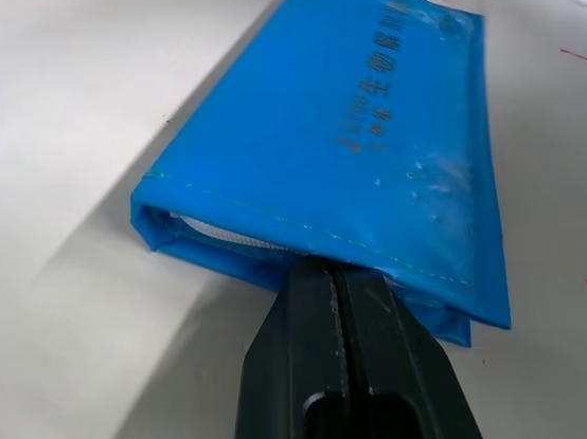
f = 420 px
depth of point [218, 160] About 3.7 inches.
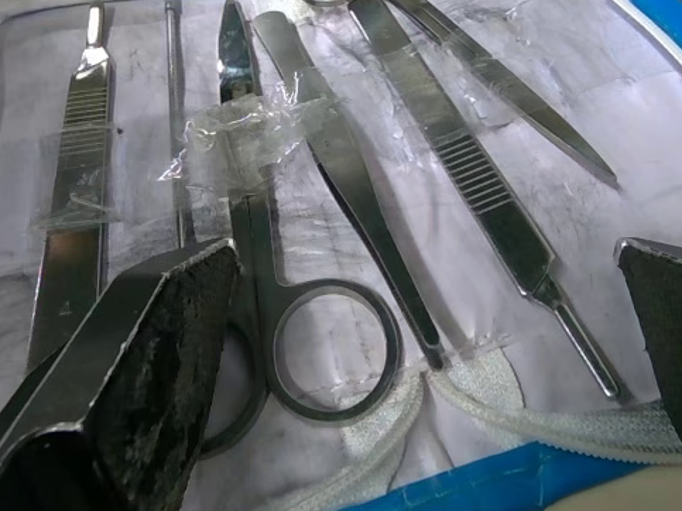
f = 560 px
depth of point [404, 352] About 3.8 inches.
